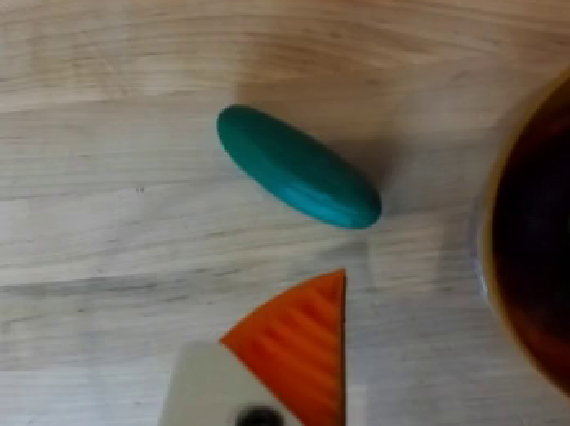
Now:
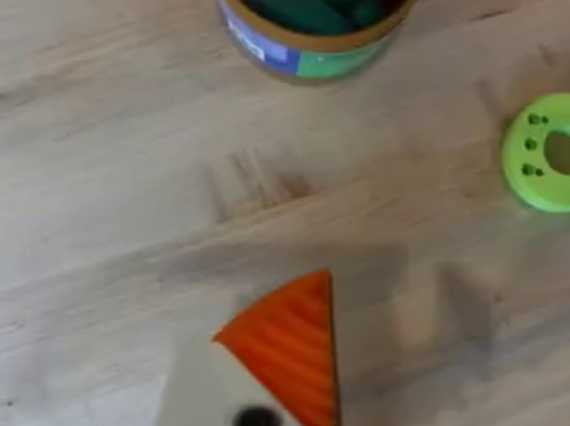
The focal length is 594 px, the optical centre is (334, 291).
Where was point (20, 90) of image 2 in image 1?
[173, 282]
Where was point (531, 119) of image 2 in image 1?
out of view
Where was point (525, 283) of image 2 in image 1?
out of view
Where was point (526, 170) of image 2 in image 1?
out of view
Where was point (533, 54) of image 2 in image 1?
out of view
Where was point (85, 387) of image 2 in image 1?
out of view
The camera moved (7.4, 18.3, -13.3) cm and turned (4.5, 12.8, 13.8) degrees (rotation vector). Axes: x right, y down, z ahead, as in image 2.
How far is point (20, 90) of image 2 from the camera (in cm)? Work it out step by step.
Match in image 1: (173, 282)
Lens distortion: small
Without the rotation = (173, 282) rotated by (-4.5, -12.8, -13.8) degrees = (28, 389)
Parallax in y = 389 - 90 = 299 px
Pixels from centre = 389 - 291 = 98 px
Depth = (focal length * move down - pixels from centre * move ahead) / parallax = (594 * 18.3 - 98 * (-13.3)) / 299 = (10870.2 - (-1303.4)) / 299 = 12173.6 / 299 = 40.7 cm
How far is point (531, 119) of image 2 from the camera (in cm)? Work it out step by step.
Match in image 1: out of view, so can't triangulate
Depth by eye: about 43.5 cm
